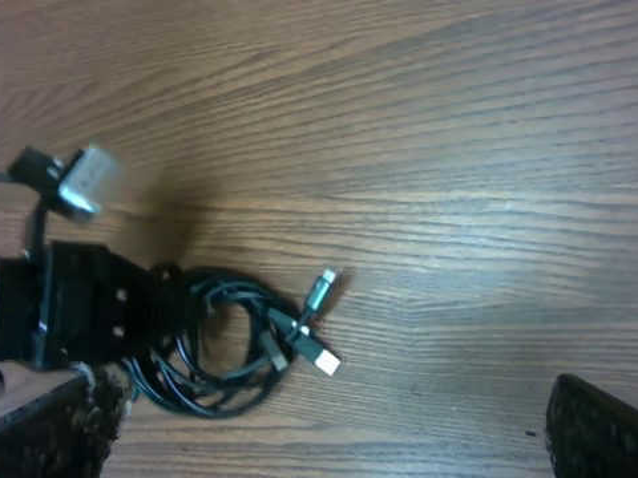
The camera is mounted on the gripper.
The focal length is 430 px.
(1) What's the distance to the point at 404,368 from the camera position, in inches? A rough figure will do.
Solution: 11 inches
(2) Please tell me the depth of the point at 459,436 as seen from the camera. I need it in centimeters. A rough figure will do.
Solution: 27 centimeters
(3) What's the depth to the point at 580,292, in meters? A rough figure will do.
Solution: 0.25 meters
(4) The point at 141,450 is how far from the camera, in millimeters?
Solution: 367 millimeters
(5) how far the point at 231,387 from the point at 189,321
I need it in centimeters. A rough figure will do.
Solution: 6 centimeters
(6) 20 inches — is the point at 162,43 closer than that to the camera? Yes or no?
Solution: yes
